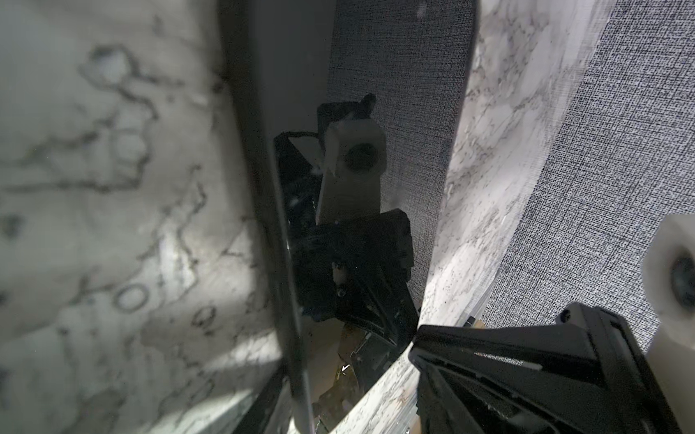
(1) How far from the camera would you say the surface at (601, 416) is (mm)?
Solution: 103 mm
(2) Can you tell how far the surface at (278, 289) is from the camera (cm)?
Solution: 7.6 cm
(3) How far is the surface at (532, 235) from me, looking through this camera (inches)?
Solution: 24.2 in
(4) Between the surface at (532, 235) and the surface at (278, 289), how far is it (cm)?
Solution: 69.3 cm
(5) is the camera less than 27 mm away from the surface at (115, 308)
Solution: no
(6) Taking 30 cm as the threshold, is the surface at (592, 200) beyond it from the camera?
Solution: yes
